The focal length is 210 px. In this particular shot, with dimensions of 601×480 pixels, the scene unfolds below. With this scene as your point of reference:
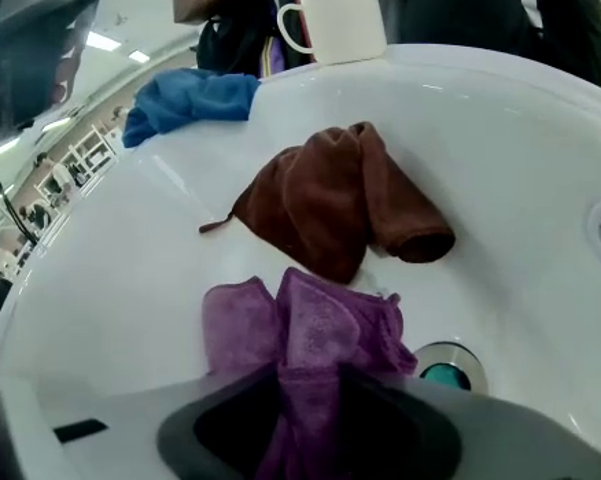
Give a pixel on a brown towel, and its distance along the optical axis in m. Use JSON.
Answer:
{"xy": [339, 206], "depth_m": 0.148}

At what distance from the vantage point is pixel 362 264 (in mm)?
149

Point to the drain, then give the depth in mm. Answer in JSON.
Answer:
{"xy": [453, 364], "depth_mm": 102}

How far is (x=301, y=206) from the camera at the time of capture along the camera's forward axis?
161 millimetres

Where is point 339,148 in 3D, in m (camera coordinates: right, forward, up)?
(0.029, 0.150, 0.069)

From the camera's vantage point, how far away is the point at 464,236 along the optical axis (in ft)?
0.372

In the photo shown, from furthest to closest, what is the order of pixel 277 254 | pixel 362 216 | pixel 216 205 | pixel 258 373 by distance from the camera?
pixel 216 205 → pixel 277 254 → pixel 362 216 → pixel 258 373

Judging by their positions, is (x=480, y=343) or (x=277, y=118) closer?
(x=480, y=343)

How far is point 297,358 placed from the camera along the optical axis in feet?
0.286

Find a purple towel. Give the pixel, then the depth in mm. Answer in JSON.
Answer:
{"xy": [310, 328], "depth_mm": 94}

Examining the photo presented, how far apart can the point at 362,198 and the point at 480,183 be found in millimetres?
76

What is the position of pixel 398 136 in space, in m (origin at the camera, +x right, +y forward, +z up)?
(0.073, 0.142, 0.080)

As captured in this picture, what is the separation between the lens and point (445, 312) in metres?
0.117

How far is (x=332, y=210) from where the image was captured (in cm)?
15.0

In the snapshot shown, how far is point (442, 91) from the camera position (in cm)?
10.0

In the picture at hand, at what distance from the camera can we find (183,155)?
18.3 centimetres

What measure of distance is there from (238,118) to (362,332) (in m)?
0.204

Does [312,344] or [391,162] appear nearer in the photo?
[312,344]

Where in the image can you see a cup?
(336, 15)

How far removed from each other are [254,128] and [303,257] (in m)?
0.134

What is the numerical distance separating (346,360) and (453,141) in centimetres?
14.1
